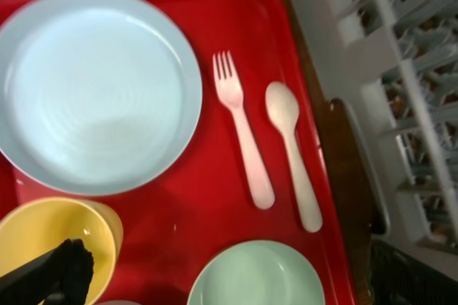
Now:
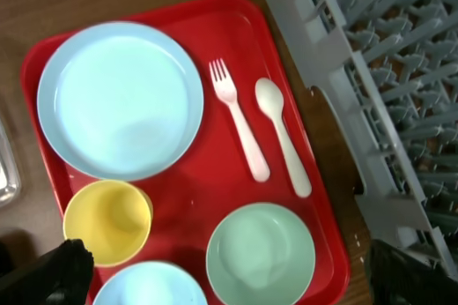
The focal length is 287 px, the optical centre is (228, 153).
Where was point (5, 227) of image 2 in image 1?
out of view
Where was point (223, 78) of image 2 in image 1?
[228, 77]
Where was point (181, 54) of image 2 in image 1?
[179, 39]
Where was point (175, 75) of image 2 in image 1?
[169, 66]
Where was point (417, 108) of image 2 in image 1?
[449, 138]
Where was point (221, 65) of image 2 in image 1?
[227, 60]
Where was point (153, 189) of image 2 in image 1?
[127, 207]
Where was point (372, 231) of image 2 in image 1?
hidden
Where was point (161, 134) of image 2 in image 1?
[144, 138]
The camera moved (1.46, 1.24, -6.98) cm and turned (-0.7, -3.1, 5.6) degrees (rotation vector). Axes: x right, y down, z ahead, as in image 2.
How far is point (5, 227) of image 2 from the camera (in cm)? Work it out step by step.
Match in image 1: out of view, so can't triangulate
Depth by eye ≈ 32.2 cm
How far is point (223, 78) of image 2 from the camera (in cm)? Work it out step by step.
Match in image 1: (228, 77)
Lens distortion: small
Without the rotation = (228, 77) rotated by (0.7, 3.1, -5.6) degrees = (236, 73)
Shift in x = 236 - 223 = 13 px
Pixels from centre = 236 - 228 = 8 px
Depth = (focal length * move right - pixels from centre * move ahead) / shift = (287 * 1.46 - 8 * (-6.98)) / 13 = (419.02 - (-55.84)) / 13 = 474.86 / 13 = 36.5 cm
